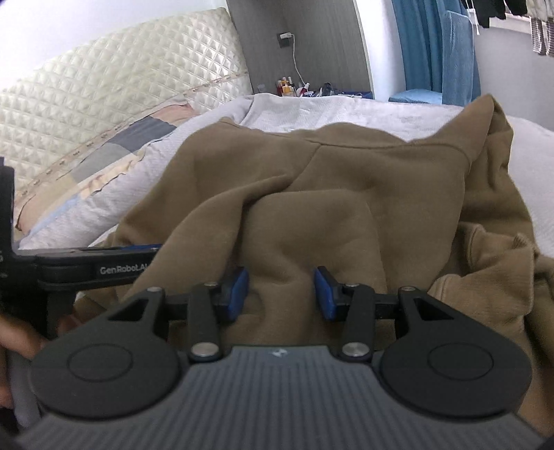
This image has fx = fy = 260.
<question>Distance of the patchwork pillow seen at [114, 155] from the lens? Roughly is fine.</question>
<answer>approximately 62 cm</answer>
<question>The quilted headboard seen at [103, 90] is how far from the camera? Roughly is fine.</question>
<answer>approximately 66 cm</answer>
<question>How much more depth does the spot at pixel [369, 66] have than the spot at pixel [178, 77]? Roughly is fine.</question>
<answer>approximately 29 cm</answer>
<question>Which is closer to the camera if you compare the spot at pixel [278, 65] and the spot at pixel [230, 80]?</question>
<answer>the spot at pixel [230, 80]</answer>
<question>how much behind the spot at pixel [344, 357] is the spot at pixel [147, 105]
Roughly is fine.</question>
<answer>approximately 74 cm</answer>
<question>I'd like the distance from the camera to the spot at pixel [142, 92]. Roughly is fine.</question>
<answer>approximately 77 cm</answer>
